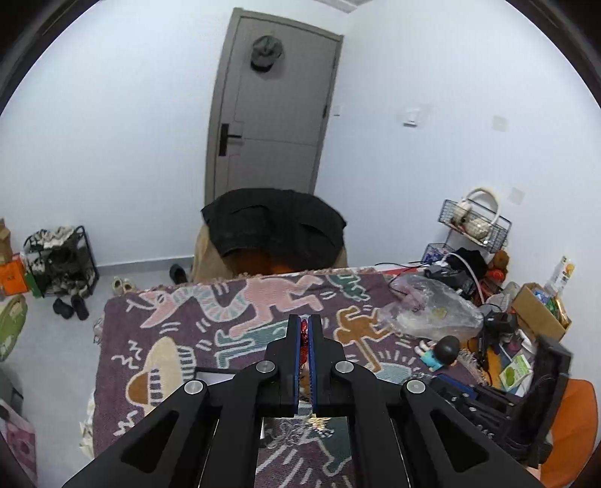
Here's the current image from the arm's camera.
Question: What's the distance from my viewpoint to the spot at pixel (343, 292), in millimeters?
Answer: 613 mm

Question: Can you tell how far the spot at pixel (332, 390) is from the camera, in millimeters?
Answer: 68 mm

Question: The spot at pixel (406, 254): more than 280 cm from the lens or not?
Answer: no

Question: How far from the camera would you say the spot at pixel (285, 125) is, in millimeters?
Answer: 1490 mm

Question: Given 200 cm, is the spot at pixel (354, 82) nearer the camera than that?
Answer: yes

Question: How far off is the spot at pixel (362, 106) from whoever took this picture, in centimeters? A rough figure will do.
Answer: 122 cm

